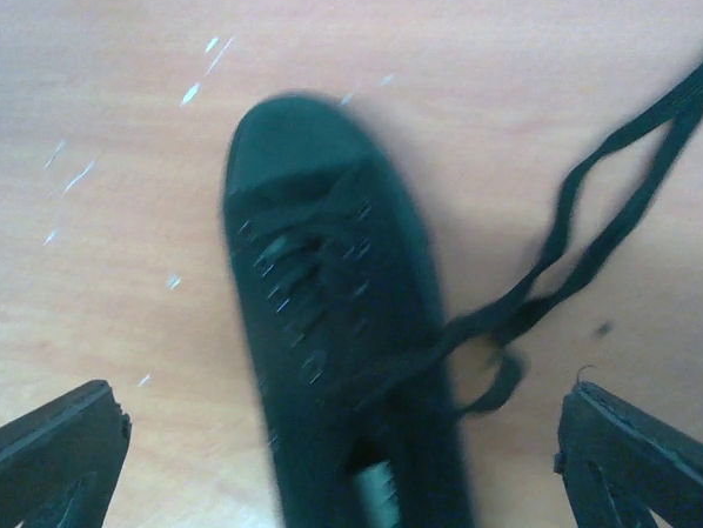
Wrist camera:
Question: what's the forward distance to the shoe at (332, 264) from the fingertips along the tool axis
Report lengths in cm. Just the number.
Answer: 8.5

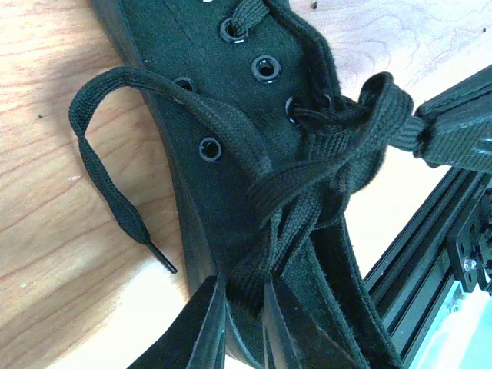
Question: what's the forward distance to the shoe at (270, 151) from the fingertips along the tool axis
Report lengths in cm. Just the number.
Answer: 1.7

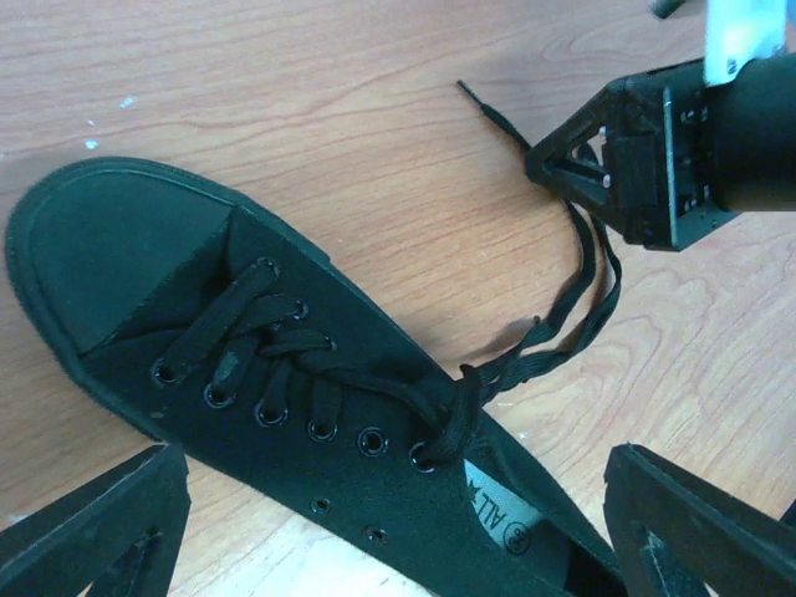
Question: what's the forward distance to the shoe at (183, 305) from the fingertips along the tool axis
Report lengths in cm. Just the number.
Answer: 6.1

